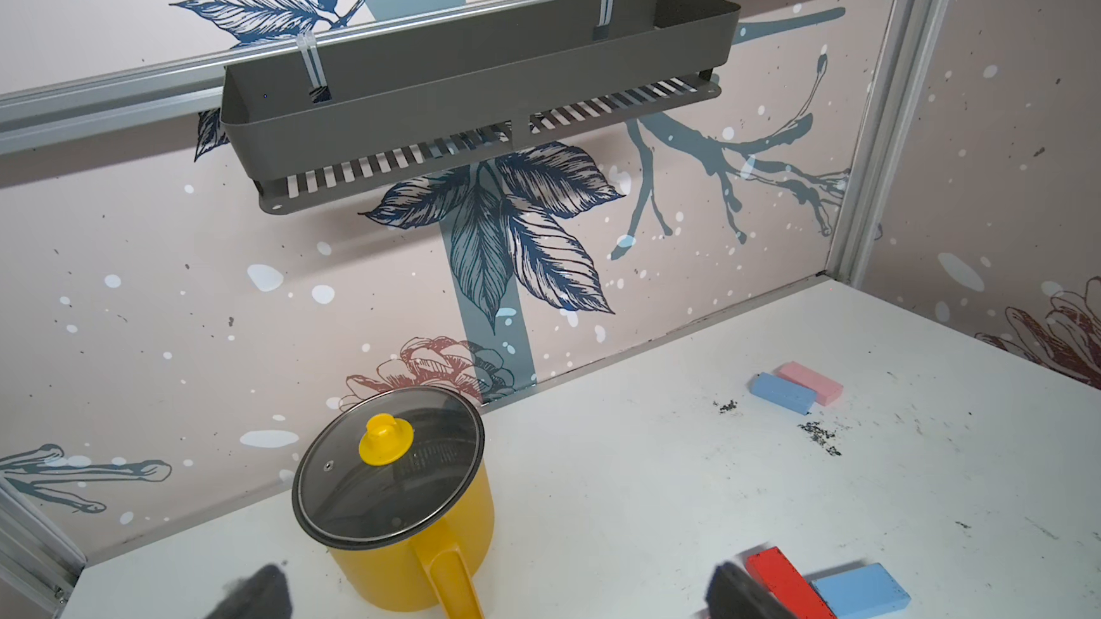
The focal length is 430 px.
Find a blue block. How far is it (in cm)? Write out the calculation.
Location: (863, 592)
Edge pixels: (826, 603), (897, 584)
Apparent size = √((897 - 826)² + (603 - 584)²) = 73 px
Physical size ≈ 5.8 cm
Distance from the camera = focal length · physical size / apparent size = 430 · 5.8 / 73 = 34.2 cm
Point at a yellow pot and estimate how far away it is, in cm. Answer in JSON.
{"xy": [390, 495], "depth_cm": 34.4}
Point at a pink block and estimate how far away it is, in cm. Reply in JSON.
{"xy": [795, 373], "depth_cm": 52.9}
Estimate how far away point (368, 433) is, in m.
0.365
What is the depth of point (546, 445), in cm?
52.3
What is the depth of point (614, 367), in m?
0.617
